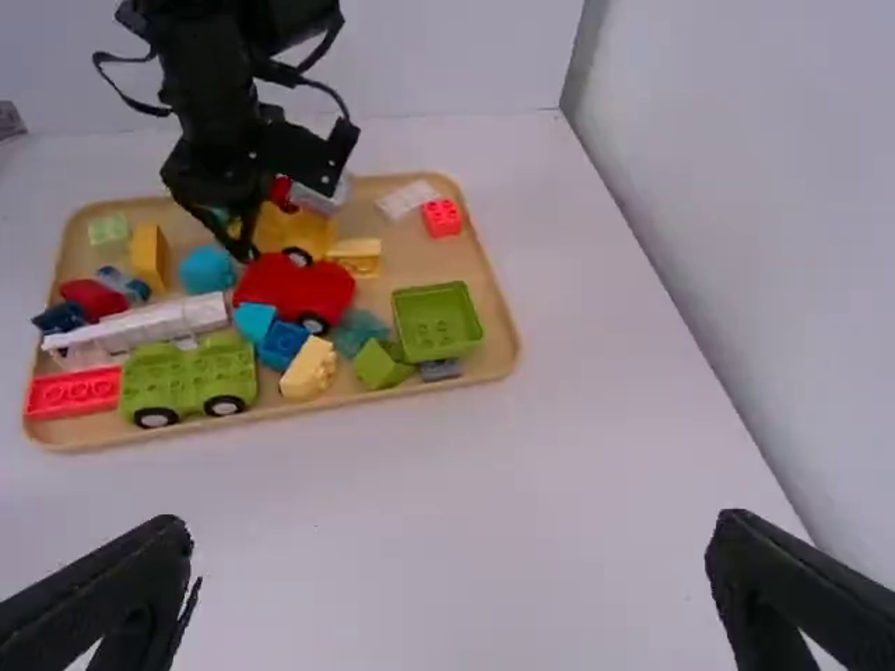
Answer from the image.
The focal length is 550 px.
In the gripper's forward direction, the gap from the tips to the green block at [378, 369] measures 30.3 cm.
The TCP must translate sideways to align with the tray at [417, 259], by 3.3 cm left.
The red block at [81, 392] lies to the gripper's left.
Only counting the approach direction, the yellow block at [309, 376] is forward of the fingertip plane by 28.8 cm.
